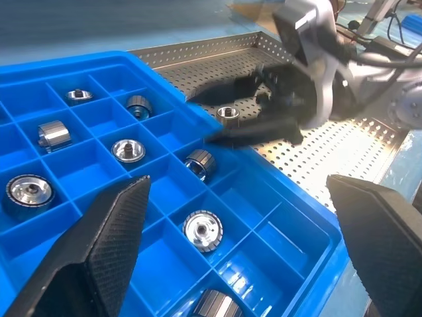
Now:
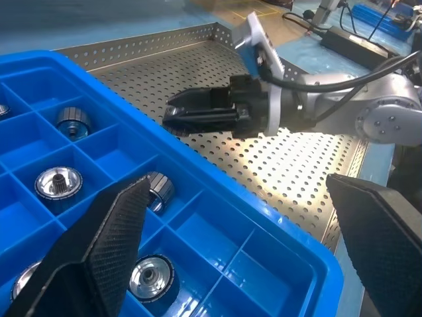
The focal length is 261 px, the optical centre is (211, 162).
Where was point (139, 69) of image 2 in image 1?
[189, 70]
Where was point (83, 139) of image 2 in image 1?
[146, 120]
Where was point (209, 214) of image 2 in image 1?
[243, 188]
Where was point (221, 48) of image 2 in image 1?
[263, 55]
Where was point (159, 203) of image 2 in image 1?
[204, 175]
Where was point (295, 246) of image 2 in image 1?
[315, 216]
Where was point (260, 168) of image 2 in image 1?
[291, 159]
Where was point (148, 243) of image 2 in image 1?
[193, 200]
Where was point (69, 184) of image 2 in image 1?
[134, 153]
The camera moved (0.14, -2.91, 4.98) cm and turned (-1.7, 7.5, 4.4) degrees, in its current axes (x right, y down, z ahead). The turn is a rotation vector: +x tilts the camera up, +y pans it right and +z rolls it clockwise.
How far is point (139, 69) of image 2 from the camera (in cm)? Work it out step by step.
In image 1: (189, 70)
Lens distortion: small
Without the rotation = (189, 70) rotated by (1.7, -7.5, -4.4) degrees = (146, 62)
Disparity in x = 146 - 139 = 7 px, too small to triangulate
Estimated depth ≈ 42.8 cm
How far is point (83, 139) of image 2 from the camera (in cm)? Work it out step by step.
In image 1: (146, 120)
Lens distortion: small
Without the rotation = (146, 120) rotated by (1.7, -7.5, -4.4) degrees = (104, 117)
Disparity in y = 117 - 139 = -22 px
Pixels from centre = 117 - 162 = -45 px
Depth = (focal length * move down - pixels from centre * move ahead) / disparity = (261 * (-2.91) - (-45) * 4.98) / (-22) = (-759.51 - (-224.1)) / (-22) = -535.41 / (-22) = 24.3 cm
